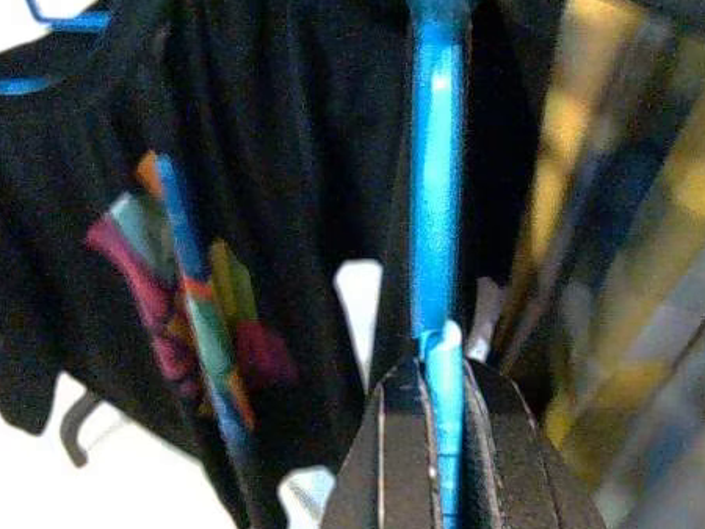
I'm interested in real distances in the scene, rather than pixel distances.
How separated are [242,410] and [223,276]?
0.423 ft

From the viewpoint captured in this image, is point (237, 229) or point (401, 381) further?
point (237, 229)

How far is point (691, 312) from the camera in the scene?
0.202 meters

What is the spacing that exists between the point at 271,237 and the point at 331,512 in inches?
12.40

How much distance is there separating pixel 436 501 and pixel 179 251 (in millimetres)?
324

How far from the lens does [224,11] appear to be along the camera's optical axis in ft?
0.965

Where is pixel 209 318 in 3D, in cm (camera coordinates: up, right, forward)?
(-3.5, -9.2, 41.1)

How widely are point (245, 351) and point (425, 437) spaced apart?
0.388 metres

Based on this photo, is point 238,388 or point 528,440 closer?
point 528,440

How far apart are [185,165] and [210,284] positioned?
0.088 metres

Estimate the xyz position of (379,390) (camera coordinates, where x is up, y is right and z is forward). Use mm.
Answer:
(-17, 4, 87)

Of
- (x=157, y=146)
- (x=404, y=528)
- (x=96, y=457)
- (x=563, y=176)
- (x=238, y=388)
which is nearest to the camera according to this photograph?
(x=404, y=528)

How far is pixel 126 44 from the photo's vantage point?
31.0cm

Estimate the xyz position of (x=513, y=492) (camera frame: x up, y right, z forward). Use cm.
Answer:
(-2.7, 1.9, 7.3)

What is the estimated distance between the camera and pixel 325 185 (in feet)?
1.130

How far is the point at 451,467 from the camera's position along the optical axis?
86mm

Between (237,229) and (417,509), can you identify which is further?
(237,229)

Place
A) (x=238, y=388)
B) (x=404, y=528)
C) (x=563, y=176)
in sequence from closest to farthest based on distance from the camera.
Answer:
(x=404, y=528), (x=563, y=176), (x=238, y=388)

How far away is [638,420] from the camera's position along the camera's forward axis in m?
0.236

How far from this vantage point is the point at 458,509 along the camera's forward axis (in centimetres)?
8.2

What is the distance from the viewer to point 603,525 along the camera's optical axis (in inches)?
2.68

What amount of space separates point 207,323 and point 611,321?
26.8 centimetres

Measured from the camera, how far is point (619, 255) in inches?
8.60
